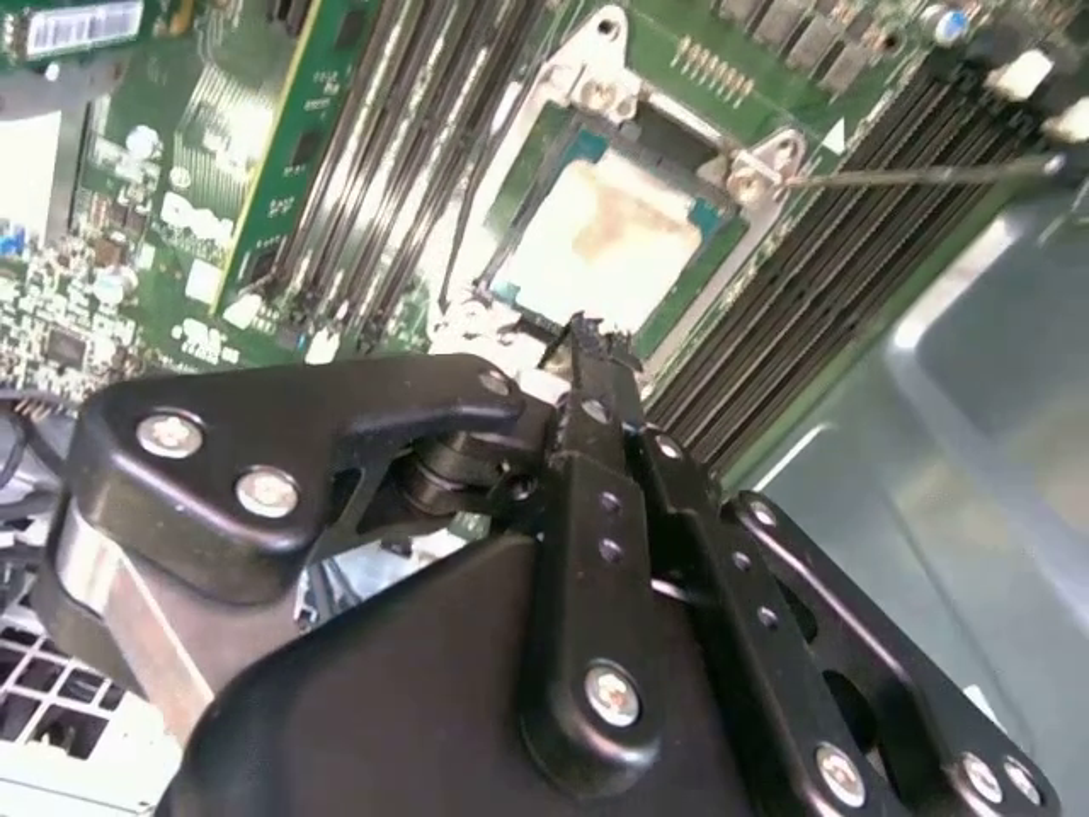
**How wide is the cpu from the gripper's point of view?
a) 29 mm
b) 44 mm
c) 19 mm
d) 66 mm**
b) 44 mm

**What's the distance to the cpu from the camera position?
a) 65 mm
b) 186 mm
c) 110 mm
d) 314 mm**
b) 186 mm

